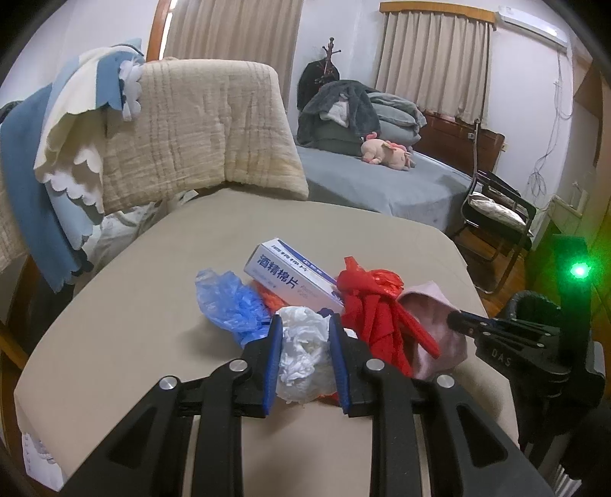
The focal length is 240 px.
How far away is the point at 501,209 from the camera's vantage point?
0.93 meters

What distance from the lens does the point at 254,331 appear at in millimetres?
175

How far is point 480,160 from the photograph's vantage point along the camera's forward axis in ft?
5.60

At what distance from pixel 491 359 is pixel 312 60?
10.612 feet

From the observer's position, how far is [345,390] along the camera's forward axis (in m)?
0.07

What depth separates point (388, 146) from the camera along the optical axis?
1.15 m

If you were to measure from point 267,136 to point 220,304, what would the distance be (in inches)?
14.79

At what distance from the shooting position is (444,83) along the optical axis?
164.1 cm

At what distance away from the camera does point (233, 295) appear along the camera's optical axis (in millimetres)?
190

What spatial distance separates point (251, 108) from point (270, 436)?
512mm

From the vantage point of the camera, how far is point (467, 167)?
1853 millimetres

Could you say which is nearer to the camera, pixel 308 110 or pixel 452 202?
pixel 452 202

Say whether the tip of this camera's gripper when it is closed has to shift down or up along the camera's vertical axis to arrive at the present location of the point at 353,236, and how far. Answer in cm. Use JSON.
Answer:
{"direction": "up", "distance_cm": 7.6}

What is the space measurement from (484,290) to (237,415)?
1.51 metres

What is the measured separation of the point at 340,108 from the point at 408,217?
0.88 m

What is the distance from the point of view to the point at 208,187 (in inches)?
17.95

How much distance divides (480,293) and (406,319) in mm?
1340

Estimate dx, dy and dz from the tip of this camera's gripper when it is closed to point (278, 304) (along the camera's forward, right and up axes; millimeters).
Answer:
(71, -24, -4)

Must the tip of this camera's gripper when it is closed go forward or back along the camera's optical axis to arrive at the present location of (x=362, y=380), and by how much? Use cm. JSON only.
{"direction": "back", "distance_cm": 5.6}

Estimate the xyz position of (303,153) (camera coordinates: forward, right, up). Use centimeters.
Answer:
(116.7, -1.1, 57.2)

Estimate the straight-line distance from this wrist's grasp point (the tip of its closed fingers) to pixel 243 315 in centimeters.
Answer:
7.1

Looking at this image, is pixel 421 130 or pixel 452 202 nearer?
pixel 452 202

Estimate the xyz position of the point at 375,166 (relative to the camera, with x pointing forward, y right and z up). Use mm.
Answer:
(1130, 369, 495)

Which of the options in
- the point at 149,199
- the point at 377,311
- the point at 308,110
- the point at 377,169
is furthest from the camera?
the point at 308,110

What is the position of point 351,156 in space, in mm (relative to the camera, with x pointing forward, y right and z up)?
(1343, 285, 649)

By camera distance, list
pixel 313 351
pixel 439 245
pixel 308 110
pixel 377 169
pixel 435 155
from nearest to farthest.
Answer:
1. pixel 313 351
2. pixel 439 245
3. pixel 377 169
4. pixel 308 110
5. pixel 435 155

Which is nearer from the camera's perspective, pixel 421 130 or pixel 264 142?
pixel 264 142
